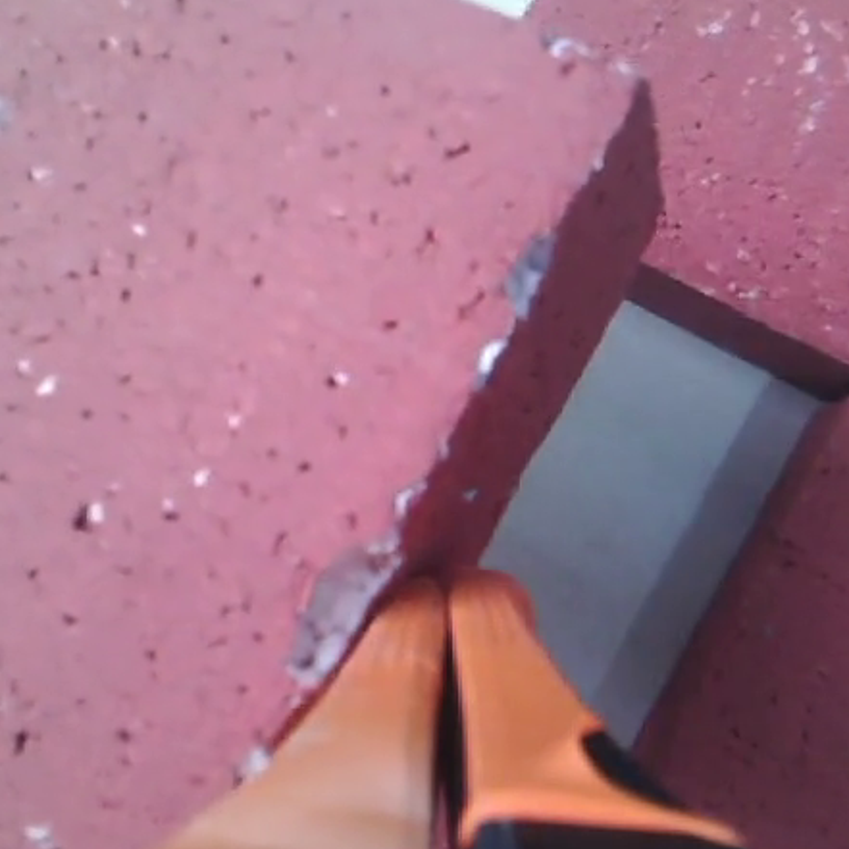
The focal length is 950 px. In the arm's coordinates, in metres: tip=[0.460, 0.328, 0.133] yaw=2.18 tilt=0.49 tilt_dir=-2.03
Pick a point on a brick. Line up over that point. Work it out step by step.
Brick: pixel (203, 239)
Going straight down, the gripper lands at: (571, 544)
Gap right in the image: about -0.030 m
Gap up in the image: about 0.050 m
Image right, in the arm's axes = (cos(yaw), sin(yaw)) = (cos(2.18), sin(2.18)) = (-0.572, 0.820)
Image up, in the arm's axes = (-sin(yaw), cos(yaw)) = (-0.820, -0.572)
Move = gap right * image right + gap up * image up = -0.030 * (-0.572, 0.820) + 0.050 * (-0.820, -0.572) = (-0.024, -0.053) m
Target = tip + move = (0.460, 0.328) + (-0.024, -0.053) = (0.436, 0.275) m
Distance to move = sqrt((-0.024)^2 + (-0.053)^2) = 0.058 m
Lined up before the move (within 0.02 m)? 0.058 >= 0.02, so no
